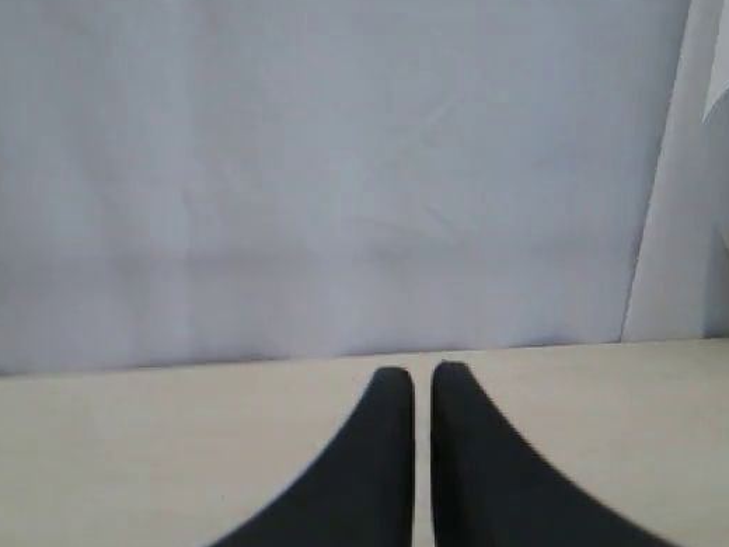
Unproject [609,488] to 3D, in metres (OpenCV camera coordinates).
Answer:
(0.180, 0.158, 0.509)

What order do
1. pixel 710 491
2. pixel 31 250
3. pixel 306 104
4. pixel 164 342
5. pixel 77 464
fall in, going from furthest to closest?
pixel 164 342, pixel 31 250, pixel 306 104, pixel 77 464, pixel 710 491

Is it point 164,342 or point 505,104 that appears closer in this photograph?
point 505,104

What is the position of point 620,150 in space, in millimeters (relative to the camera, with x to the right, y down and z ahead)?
(248, -119, 658)

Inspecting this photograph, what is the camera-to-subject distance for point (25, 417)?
64.4 centimetres

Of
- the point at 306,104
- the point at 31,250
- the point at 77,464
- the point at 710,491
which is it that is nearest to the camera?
the point at 710,491

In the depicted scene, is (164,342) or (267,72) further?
(164,342)

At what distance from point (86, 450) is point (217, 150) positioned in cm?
27.9

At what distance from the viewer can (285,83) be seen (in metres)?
0.612

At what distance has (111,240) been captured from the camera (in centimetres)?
67.2

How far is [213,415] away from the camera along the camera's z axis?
0.633 metres

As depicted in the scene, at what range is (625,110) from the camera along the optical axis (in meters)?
0.642

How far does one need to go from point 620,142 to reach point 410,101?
20.9cm

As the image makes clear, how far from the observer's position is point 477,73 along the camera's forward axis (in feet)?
2.030

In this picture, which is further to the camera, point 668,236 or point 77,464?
point 668,236

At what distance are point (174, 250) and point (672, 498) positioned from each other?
0.482 meters

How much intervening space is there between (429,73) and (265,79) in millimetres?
146

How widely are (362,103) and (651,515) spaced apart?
406 millimetres

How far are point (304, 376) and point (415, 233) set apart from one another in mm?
181

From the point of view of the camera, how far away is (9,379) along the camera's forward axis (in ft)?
2.343

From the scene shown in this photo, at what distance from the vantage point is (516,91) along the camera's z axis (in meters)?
0.628

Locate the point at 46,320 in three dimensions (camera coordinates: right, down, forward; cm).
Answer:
(-31.4, 4.6, 70.7)

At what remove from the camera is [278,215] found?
0.670 meters
